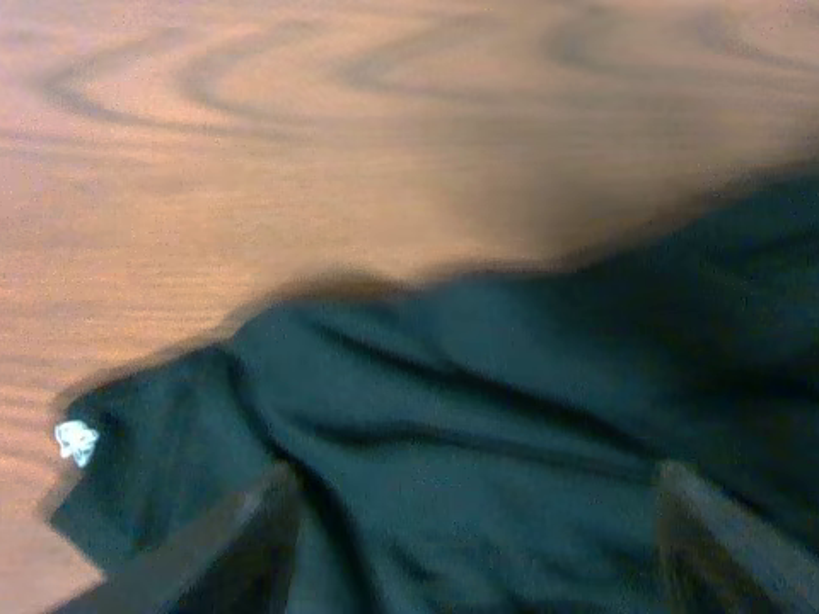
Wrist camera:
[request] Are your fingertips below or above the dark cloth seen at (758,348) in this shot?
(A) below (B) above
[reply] A
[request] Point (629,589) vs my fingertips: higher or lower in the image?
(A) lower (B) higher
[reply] A
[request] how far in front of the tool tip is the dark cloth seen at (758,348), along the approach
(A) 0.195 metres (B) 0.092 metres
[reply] A
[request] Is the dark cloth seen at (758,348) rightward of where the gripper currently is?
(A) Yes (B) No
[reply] A
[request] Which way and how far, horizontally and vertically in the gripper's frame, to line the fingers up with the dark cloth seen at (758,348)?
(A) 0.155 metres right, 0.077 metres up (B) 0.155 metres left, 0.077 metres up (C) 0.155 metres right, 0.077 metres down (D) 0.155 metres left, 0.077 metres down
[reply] C
